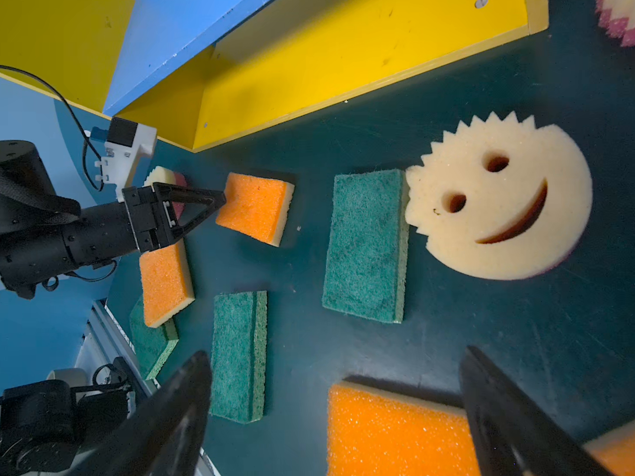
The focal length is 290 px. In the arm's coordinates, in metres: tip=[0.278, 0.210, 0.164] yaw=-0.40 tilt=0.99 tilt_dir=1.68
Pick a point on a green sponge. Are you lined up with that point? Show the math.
Green sponge: pixel (368, 232)
Where the gripper would land if lowered vertically: (454, 333)
Error right in the image ≈ -0.053 m
Error up in the image ≈ 0.073 m
Image right, in the arm's axes = (cos(yaw), sin(yaw)) = (cos(-0.40), sin(-0.40)) = (0.921, -0.389)
Image up, in the arm's axes = (-sin(yaw), cos(yaw)) = (0.389, 0.921)
Move = error right × image right + error up × image up = -0.053 × (0.921, -0.389) + 0.073 × (0.389, 0.921) = (-0.020, 0.088) m
New position = tip + move = (0.278, 0.210) + (-0.020, 0.088) = (0.258, 0.298) m
Length of the move = √((-0.020)² + 0.088²) = 0.090 m
Lined up (within 0.02 m)? 0.090 ≥ 0.02, so no
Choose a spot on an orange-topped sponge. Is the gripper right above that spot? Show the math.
Orange-topped sponge: pixel (255, 209)
Where the gripper would land if lowered vertically: (454, 333)
Error right in the image ≈ -0.203 m
Error up in the image ≈ 0.123 m
Image right, in the arm's axes = (cos(yaw), sin(yaw)) = (cos(-0.40), sin(-0.40)) = (0.921, -0.389)
Image up, in the arm's axes = (-sin(yaw), cos(yaw)) = (0.389, 0.921)
Move = error right × image right + error up × image up = -0.203 × (0.921, -0.389) + 0.123 × (0.389, 0.921) = (-0.139, 0.192) m
New position = tip + move = (0.278, 0.210) + (-0.139, 0.192) = (0.139, 0.402) m
Length of the move = √((-0.139)² + 0.192²) = 0.237 m
Lined up (within 0.02 m)? 0.237 ≥ 0.02, so no
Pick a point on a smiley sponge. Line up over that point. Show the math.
Smiley sponge: pixel (501, 187)
Where the gripper would land if lowered vertically: (454, 333)
Error right in the image ≈ 0.050 m
Error up in the image ≈ 0.081 m
Image right, in the arm's axes = (cos(yaw), sin(yaw)) = (cos(-0.40), sin(-0.40)) = (0.921, -0.389)
Image up, in the arm's axes = (-sin(yaw), cos(yaw)) = (0.389, 0.921)
Move = error right × image right + error up × image up = 0.050 × (0.921, -0.389) + 0.081 × (0.389, 0.921) = (0.078, 0.055) m
New position = tip + move = (0.278, 0.210) + (0.078, 0.055) = (0.356, 0.265) m
Length of the move = √(0.078² + 0.055²) = 0.095 m
Already lined up (within 0.02 m)? 0.095 ≥ 0.02, so no
